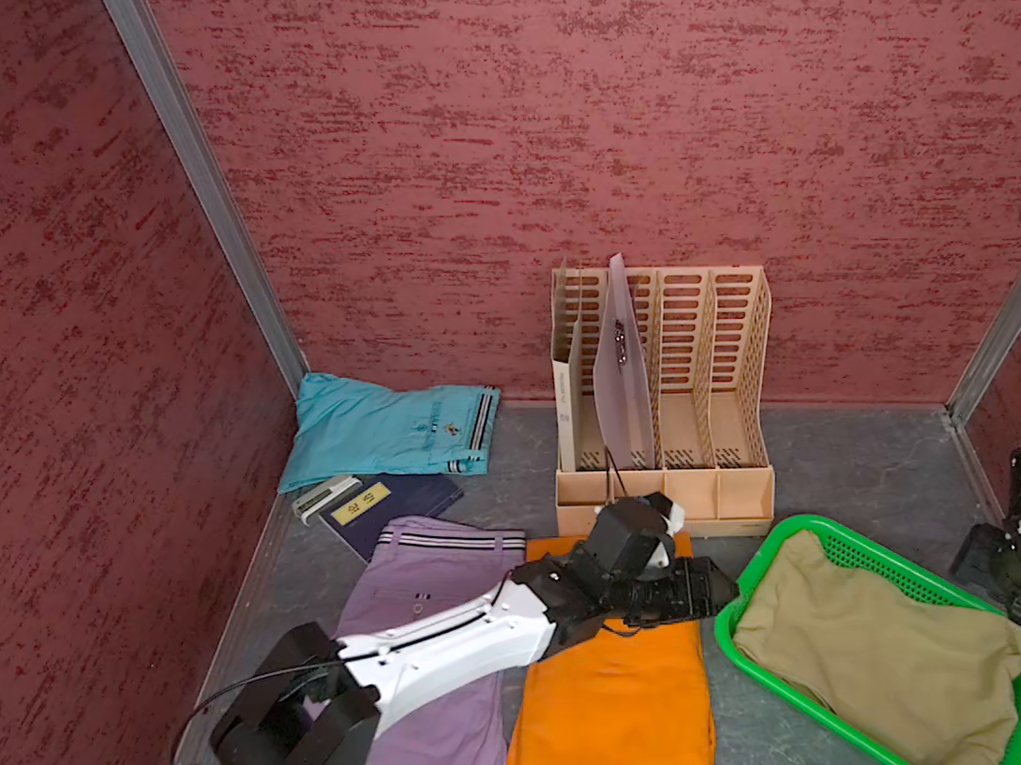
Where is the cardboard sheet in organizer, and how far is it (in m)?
(565, 373), 0.864 m
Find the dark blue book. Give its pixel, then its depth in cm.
(360, 522), 105.3 cm
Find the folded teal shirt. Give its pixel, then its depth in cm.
(346, 428), 115.5 cm
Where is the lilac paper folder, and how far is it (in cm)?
(624, 410), 120.1 cm
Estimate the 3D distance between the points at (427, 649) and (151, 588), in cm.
54.6
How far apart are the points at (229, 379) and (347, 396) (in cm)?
22.1
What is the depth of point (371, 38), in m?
0.801
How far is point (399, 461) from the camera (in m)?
1.106
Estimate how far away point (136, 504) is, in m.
0.807
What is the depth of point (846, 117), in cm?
87.3
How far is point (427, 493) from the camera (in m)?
1.091
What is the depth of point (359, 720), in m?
0.432
